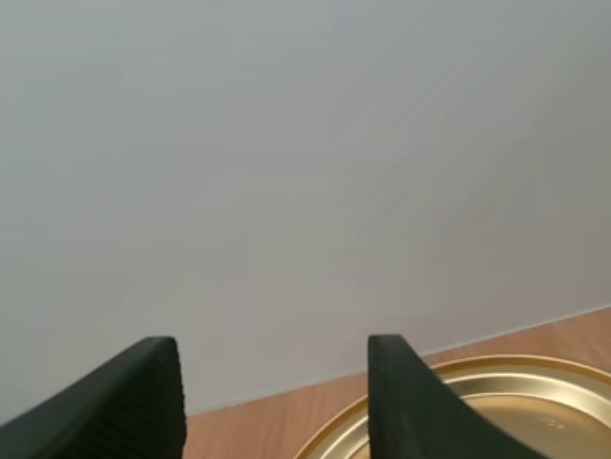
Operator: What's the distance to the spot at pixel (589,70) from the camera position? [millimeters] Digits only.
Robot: 360
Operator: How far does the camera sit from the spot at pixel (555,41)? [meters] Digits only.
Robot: 0.355
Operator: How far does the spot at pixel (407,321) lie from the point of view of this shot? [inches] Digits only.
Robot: 17.3
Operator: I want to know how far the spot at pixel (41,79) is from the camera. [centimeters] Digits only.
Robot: 38.7
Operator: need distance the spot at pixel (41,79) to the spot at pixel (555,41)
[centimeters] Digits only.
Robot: 31.1
